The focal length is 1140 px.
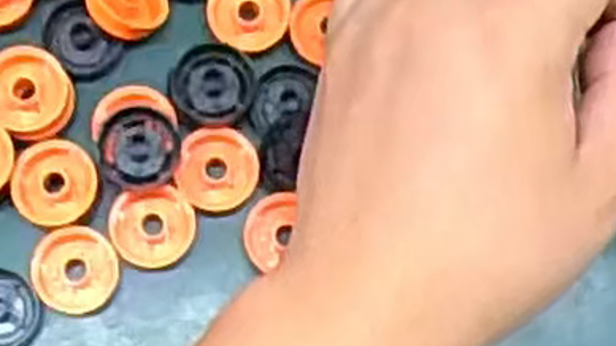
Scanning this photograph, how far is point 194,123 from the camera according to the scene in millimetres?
353

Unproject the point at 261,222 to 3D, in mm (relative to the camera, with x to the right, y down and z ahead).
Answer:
(-14, 15, 345)

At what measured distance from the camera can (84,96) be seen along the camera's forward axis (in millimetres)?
355

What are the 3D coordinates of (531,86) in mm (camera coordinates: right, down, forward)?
(54, -21, 284)

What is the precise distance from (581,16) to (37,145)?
0.528ft

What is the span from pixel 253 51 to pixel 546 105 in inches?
4.35

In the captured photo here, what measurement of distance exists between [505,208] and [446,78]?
36 mm

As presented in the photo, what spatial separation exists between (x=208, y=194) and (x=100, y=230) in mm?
35

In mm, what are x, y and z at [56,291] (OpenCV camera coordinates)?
(-76, 36, 339)

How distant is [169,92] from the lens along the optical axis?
1.165 ft

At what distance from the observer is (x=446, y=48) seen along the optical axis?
0.287 meters

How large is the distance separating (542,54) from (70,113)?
0.145 meters

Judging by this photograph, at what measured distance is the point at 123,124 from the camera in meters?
0.345

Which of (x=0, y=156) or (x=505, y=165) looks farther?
(x=0, y=156)

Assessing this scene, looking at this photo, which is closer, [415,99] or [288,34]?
[415,99]

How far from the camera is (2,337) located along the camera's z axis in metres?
0.338

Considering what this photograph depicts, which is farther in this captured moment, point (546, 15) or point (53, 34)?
point (53, 34)

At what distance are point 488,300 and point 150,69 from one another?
13.3cm

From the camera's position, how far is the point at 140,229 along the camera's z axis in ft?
1.133

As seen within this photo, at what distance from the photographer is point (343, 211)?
29.7cm

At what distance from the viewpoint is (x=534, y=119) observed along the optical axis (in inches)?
11.23
